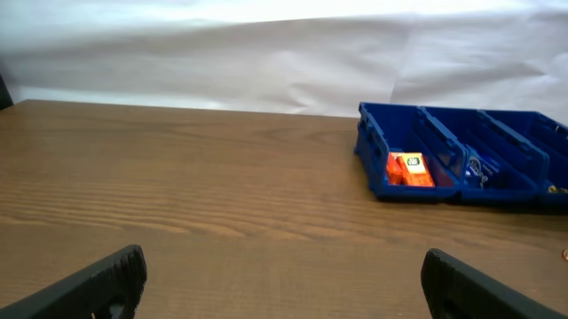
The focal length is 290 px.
(1) How far must I push the gripper forward so the fingertips line up with the tray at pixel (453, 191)? No need to be exact.
Solution: About 25 cm.
(2) How far sideways must you move the gripper to be aligned with the tray? No need to be exact.
Solution: Right: 20 cm.
